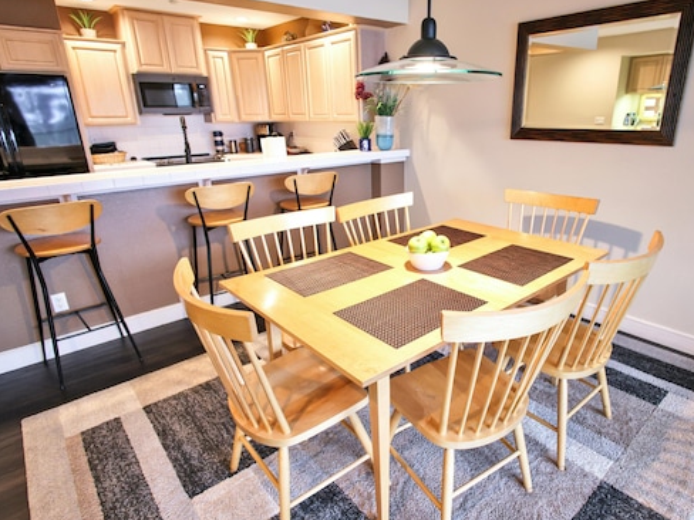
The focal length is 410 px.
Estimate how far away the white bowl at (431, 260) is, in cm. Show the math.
Edge pixels: (408, 260), (446, 258)
Physical size ≈ 16.3 cm
Size in the image = sqrt((446 - 408)^2 + (260 - 258)^2) = 38 px
Distance from the camera = focal length * physical size / size in the image = 410 * 16.3 / 38 = 175.9 cm
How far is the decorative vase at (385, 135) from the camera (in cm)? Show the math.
Edge pixels: (384, 115), (384, 150)
Physical size ≈ 31.5 cm
Size in the image = 150 - 115 = 35 px
Distance from the camera = focal length * physical size / size in the image = 410 * 31.5 / 35 = 369.0 cm
